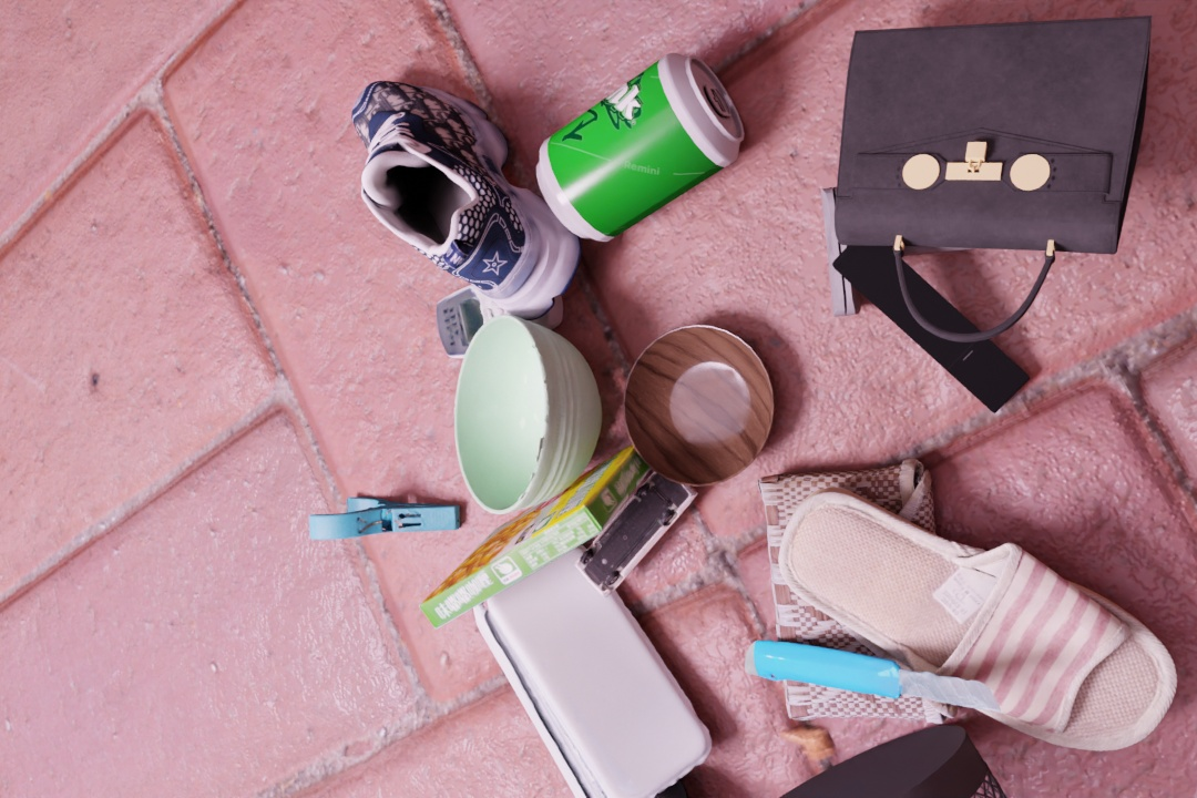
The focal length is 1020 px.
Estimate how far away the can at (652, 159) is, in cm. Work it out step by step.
Opposite edges: (548, 205), (727, 92)
Real span parallel to the image plane ≈ 15.5 cm
Span in the image = √((727 - 548)² + (205 - 92)²) = 212 px
Depth = focal length × real span / span in the image = 1020 × 15.5 / 212 = 74.6 cm
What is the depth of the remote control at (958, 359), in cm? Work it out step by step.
Opposite edges: (845, 248), (1011, 398)
Real span parallel to the image plane ≈ 14.9 cm
Span in the image = √((1011 - 845)² + (398 - 248)²) = 224 px
Depth = focal length × real span / span in the image = 1020 × 14.9 / 224 = 67.8 cm
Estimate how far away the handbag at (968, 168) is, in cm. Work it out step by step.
Opposite edges: (839, 148), (1139, 148)
Real span parallel to the image plane ≈ 18.3 cm
Span in the image = 1139 - 839 = 300 px
Depth = focal length × real span / span in the image = 1020 × 18.3 / 300 = 62.2 cm
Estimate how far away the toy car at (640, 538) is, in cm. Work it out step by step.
Opposite edges: (678, 483), (590, 581)
Real span parallel to the image plane ≈ 10.3 cm
Span in the image = √((678 - 590)² + (581 - 483)²) = 132 px
Depth = focal length × real span / span in the image = 1020 × 10.3 / 132 = 79.6 cm
